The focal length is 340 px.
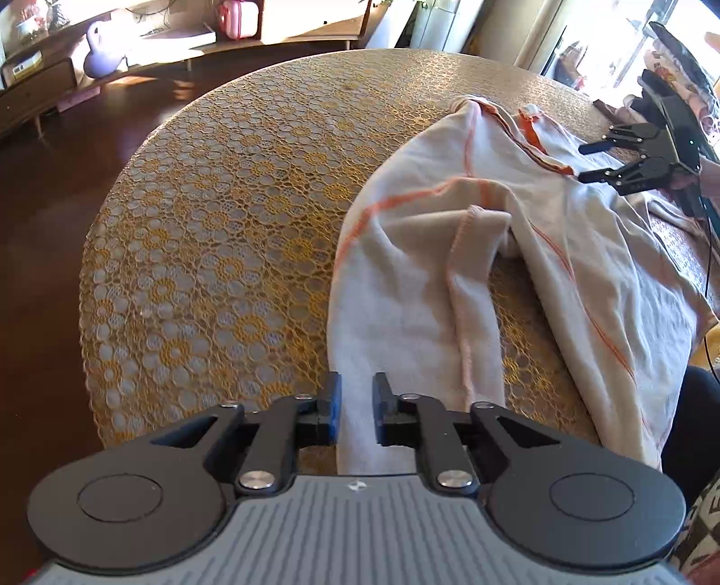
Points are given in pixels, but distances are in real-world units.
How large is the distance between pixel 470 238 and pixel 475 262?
17mm

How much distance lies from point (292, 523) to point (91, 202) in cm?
113.4

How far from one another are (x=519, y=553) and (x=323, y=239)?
217 mm

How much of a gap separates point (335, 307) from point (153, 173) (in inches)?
7.85

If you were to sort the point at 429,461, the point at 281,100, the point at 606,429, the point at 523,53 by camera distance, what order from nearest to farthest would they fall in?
the point at 429,461
the point at 606,429
the point at 281,100
the point at 523,53

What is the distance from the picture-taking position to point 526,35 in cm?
123.4

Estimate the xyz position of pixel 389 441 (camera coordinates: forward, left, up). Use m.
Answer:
(0.098, -0.010, -0.044)

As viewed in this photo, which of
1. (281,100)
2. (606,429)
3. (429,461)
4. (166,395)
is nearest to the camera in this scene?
(429,461)

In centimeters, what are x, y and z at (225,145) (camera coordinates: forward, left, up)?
(26.3, 11.8, 13.8)

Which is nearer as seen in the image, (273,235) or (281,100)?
(273,235)

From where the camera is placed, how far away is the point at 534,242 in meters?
0.239

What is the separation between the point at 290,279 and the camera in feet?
0.693

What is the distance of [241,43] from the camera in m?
1.097

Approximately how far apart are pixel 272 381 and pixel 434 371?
94mm

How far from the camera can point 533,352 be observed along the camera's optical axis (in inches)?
8.65

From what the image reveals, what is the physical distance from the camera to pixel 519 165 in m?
0.323

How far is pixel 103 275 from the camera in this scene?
18.5cm

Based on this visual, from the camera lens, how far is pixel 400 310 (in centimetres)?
20.7

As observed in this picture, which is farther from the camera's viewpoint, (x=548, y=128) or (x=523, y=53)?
(x=523, y=53)

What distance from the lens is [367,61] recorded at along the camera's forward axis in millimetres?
413

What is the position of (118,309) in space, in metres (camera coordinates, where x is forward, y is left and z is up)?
(0.176, 0.153, -0.007)

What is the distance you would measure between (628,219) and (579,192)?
0.343 feet
